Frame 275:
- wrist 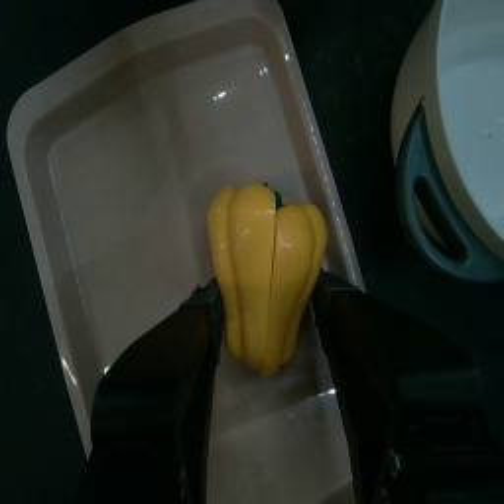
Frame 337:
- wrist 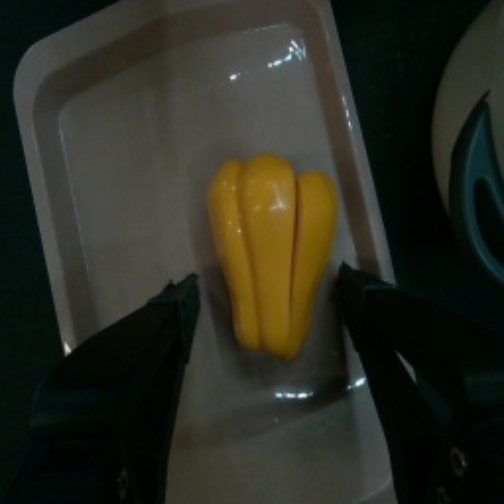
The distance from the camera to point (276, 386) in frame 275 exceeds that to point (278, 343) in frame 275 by three centimetres.
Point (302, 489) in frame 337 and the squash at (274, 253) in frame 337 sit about nine centimetres from each other.
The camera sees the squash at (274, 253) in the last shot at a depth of twelve centimetres.
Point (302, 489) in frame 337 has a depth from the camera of fifteen centimetres.
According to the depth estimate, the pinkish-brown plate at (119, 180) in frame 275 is sixteen centimetres from the camera.
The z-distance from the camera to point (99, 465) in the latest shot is seven centimetres.
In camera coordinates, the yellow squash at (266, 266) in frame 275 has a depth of twelve centimetres.
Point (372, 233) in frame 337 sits fourteen centimetres from the camera.
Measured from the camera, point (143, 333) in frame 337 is nine centimetres away.
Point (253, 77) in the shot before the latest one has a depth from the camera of sixteen centimetres.
